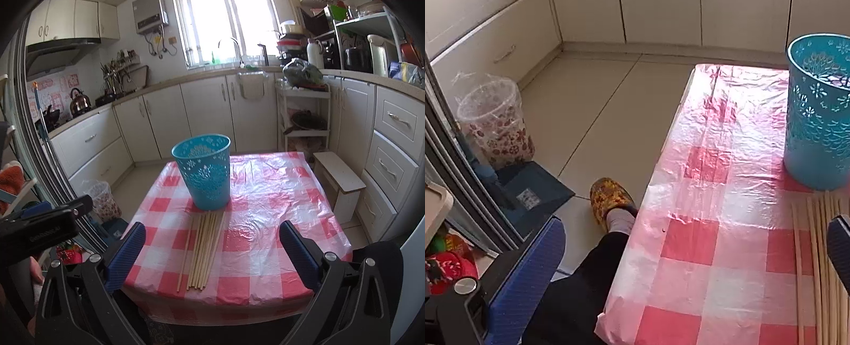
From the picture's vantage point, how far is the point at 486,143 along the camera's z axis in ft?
3.158

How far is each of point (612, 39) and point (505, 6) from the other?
55.2cm

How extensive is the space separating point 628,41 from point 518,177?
0.829 meters

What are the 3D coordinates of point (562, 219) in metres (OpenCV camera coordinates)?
(-0.222, 0.139, 0.934)

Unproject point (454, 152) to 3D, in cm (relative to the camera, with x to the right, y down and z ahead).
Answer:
(-35.2, -2.6, 54.9)

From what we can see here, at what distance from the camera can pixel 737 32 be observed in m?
1.224

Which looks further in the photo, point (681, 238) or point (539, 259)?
point (681, 238)

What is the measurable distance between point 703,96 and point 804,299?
347 millimetres

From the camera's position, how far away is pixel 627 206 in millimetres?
799

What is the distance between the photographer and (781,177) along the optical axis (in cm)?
38.3

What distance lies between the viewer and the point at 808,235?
1.050 ft

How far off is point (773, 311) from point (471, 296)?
0.921 feet

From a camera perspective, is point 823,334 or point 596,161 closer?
point 823,334

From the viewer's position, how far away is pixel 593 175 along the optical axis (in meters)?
1.035

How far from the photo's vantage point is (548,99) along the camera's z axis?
136.6 cm

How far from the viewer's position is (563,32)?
60.32 inches

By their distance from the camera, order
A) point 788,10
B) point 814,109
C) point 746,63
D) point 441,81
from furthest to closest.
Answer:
1. point 746,63
2. point 788,10
3. point 441,81
4. point 814,109

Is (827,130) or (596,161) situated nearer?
(827,130)

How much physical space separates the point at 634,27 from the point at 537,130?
642 mm

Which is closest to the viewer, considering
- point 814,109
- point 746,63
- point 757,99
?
point 814,109

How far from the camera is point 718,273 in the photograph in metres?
0.313

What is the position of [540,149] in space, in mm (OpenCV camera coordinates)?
(-361, -79, 1164)

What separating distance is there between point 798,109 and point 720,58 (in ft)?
3.784
